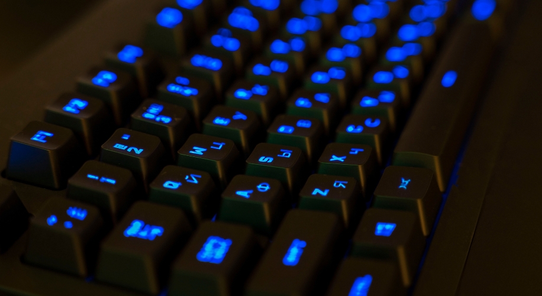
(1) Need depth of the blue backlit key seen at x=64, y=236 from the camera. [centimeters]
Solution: I'd estimate 19.0 centimeters.
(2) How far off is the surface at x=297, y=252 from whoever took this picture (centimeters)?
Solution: The camera is 18.8 centimeters from the surface at x=297, y=252.
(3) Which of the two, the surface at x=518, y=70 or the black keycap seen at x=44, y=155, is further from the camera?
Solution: The surface at x=518, y=70 is the farther one.
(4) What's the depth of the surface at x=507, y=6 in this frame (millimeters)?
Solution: The surface at x=507, y=6 sits about 286 millimeters away.
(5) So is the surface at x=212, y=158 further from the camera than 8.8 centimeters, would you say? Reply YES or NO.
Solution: YES
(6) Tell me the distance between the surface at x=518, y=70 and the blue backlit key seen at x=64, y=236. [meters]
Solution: Roughly 0.148 meters.
